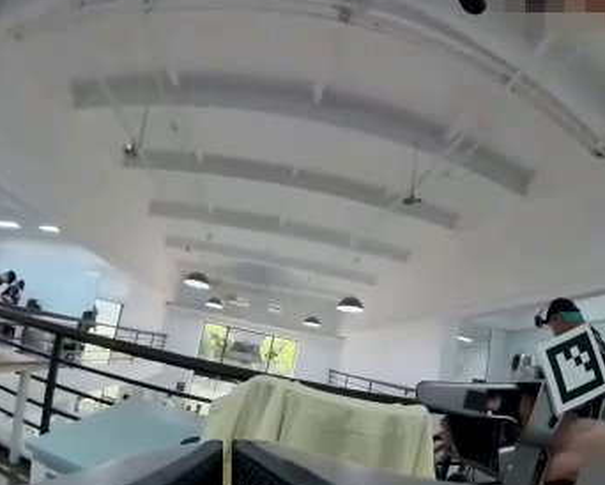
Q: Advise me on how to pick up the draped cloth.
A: Pinch a loose fold and lift gently.
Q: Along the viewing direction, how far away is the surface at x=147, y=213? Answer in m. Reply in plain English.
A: Around 5.30 m.
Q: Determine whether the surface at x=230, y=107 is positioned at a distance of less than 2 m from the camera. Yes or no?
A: no
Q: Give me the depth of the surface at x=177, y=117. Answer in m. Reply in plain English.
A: 3.29 m.
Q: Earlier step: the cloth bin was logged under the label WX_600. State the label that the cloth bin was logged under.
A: WX_600
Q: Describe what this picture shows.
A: A tilted, wide-angle view of a bright white indoor space with ceiling beams, dome-shaped hanging lamps, dark railings, a pale yellow cloth draped in the foreground, and a person in a dark cap beside a black-and-white square marker on the right.
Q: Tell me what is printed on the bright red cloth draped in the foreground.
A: The draped cloth is pale yellow, not bright red, and no print is visible on it.
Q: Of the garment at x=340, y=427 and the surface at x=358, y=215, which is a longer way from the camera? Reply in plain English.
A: The surface at x=358, y=215, it's more distant.
